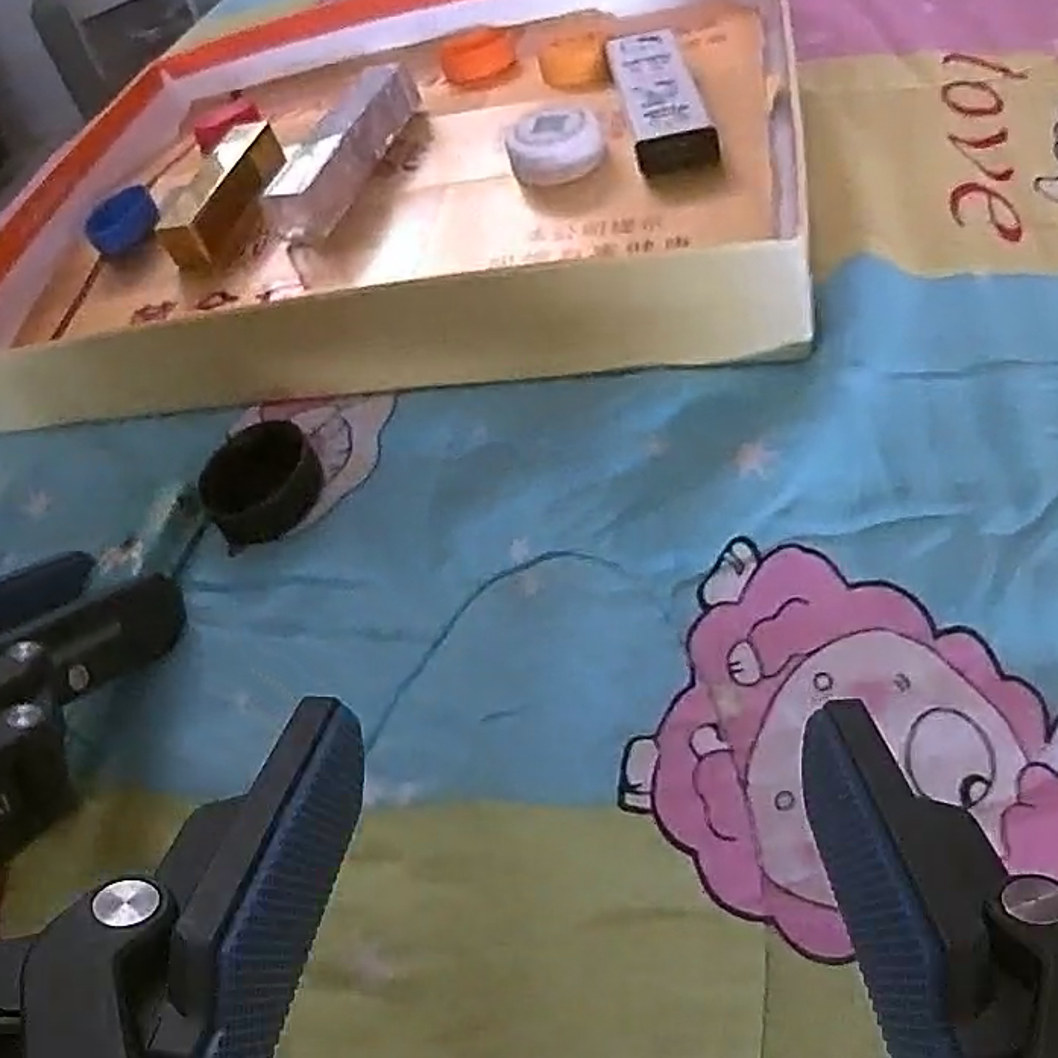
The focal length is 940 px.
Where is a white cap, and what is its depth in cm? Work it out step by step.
Pixel: (551, 143)
Endpoints: (509, 156), (603, 133)
Apparent span = √((603 − 509)² + (156 − 133)²) = 97 px
Actual span ≈ 2.9 cm
Distance from the camera = focal length × actual span / apparent span = 940 × 2.9 / 97 = 28.1 cm
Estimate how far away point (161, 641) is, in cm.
19.0
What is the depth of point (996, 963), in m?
0.07
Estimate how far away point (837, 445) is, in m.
0.19
